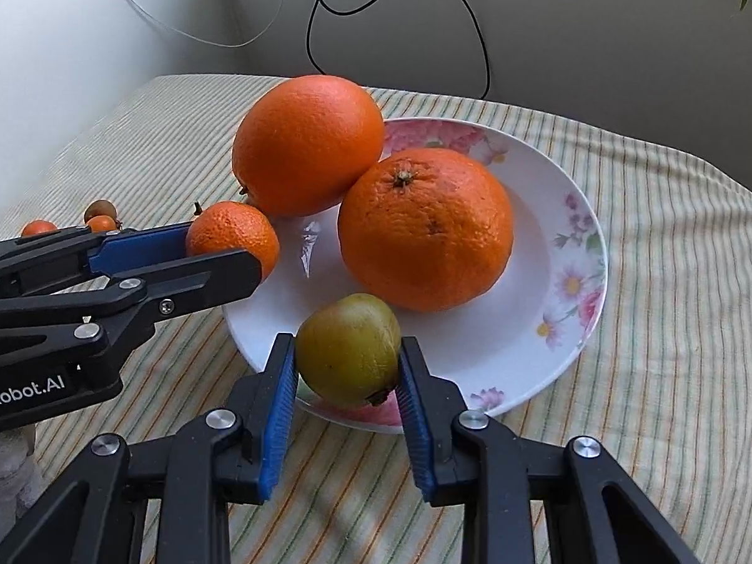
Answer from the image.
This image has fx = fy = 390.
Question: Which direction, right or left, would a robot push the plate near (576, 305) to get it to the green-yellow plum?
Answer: left

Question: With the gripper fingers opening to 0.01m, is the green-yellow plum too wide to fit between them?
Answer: yep

